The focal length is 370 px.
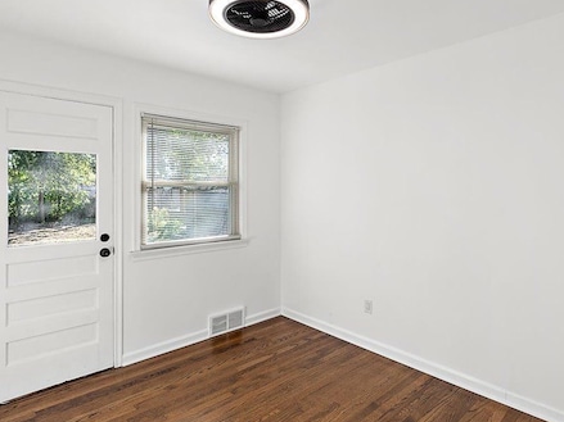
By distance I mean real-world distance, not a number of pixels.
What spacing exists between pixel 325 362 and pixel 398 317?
73cm

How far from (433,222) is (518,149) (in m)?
0.80

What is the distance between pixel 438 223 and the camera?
2.90 m

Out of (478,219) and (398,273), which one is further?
(398,273)

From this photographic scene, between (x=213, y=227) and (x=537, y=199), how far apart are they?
2.76m

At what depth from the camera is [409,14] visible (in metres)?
2.27

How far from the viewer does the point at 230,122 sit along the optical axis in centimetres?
377

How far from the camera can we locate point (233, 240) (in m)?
3.86

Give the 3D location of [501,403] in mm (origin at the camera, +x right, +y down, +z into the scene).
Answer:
(1495, 1302, 2588)

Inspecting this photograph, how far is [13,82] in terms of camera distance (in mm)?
2566

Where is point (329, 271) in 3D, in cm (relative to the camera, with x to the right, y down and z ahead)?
(48, 60, 381)

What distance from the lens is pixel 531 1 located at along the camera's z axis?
2091 millimetres

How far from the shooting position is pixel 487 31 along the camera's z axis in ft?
8.17

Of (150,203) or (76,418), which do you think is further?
(150,203)

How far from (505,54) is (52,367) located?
393 centimetres

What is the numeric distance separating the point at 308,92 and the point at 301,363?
2.62 m

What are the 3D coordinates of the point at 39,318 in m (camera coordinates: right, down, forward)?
(-1.75, 0.77, 2.77)

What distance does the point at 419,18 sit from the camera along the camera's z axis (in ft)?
7.61

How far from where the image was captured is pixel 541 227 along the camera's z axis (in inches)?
93.9

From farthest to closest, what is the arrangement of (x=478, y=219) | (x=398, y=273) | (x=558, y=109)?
(x=398, y=273) > (x=478, y=219) > (x=558, y=109)

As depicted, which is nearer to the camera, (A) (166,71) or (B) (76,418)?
(B) (76,418)

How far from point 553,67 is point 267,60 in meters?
2.04

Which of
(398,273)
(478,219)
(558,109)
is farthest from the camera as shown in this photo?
(398,273)
